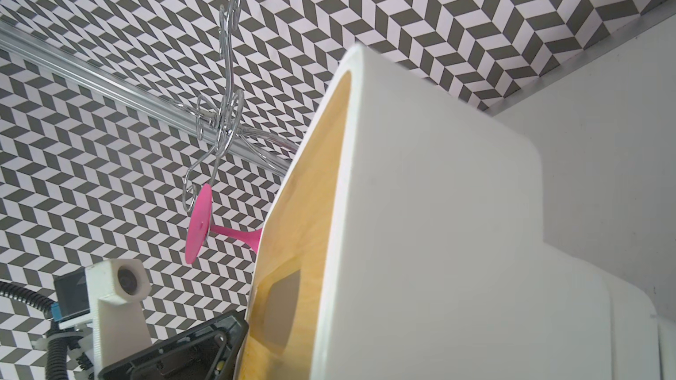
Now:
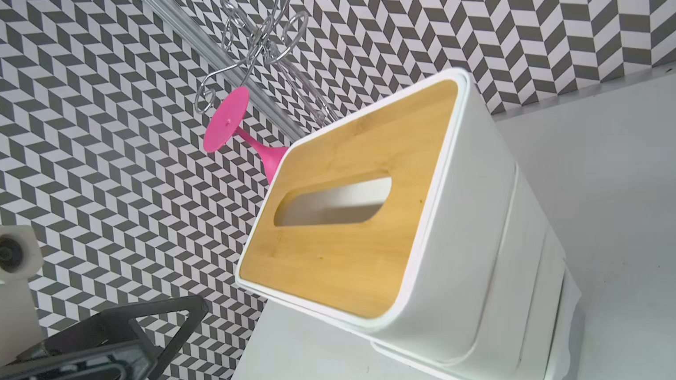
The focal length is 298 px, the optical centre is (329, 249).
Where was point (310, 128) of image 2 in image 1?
hidden
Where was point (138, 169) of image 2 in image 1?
[161, 261]
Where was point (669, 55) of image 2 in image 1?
out of view
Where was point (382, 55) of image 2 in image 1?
hidden
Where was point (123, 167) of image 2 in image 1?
[147, 265]
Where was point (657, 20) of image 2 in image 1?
out of view
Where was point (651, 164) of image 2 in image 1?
out of view
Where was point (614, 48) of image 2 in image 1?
out of view
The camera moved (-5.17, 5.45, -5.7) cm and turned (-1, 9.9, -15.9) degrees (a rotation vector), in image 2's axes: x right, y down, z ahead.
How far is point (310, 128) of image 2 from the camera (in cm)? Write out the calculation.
Match in image 1: hidden, so can't triangulate
Estimated depth ≈ 76.2 cm
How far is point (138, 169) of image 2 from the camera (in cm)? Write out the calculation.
Match in image 1: (161, 261)
Lens distortion: small
Corrected for the turn = (161, 261) rotated by (1, -9.9, 15.9) degrees = (90, 197)
Shift in x = 90 - 138 = -48 px
Pixels from centre = 90 - 329 = -239 px
Depth = (focal length · move right - pixels from centre · move ahead) / shift = (298 · (-5.17) - (-239) · (-5.7)) / (-48) = (-1540.66 - 1362.3) / (-48) = -2902.96 / (-48) = 60.5 cm
